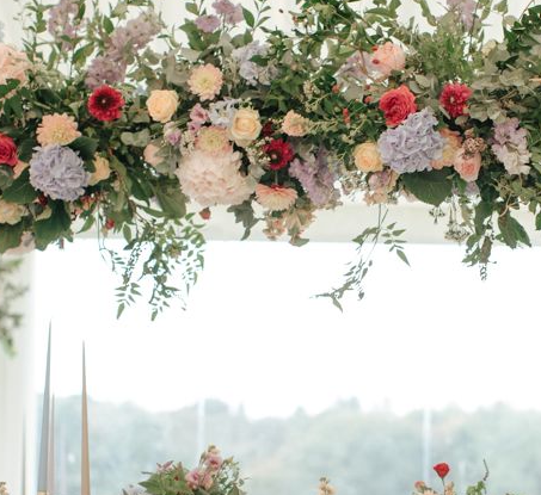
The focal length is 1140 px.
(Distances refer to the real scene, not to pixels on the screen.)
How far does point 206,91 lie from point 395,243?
0.61m

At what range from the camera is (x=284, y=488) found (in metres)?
12.7

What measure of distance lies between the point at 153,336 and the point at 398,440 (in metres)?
4.45

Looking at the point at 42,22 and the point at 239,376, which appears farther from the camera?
the point at 239,376

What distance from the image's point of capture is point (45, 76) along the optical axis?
2.71 meters

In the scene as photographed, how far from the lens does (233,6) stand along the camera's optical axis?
8.67ft

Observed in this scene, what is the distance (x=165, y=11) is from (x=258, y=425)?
5958mm

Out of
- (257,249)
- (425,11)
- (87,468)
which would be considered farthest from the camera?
(257,249)

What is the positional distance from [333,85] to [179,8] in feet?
11.1

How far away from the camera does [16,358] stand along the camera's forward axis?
26.3 feet

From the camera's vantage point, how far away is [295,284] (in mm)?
9339

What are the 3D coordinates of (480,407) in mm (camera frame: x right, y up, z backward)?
(2273, -1732, -12332)

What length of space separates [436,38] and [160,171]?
688 millimetres

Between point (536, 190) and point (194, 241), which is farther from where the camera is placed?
point (194, 241)

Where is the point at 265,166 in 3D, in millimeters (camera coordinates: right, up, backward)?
(-11, 187, -2636)

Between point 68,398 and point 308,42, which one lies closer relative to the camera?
point 308,42

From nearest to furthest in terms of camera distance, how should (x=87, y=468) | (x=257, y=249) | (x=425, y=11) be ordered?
(x=425, y=11), (x=87, y=468), (x=257, y=249)

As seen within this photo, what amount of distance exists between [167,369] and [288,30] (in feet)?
12.8

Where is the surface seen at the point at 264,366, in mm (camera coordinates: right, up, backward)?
(-50, -1010, -9598)

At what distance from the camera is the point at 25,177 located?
2639 mm

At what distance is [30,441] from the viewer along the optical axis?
7915 millimetres

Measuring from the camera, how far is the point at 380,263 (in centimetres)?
918

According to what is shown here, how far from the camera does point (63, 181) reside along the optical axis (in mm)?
2583
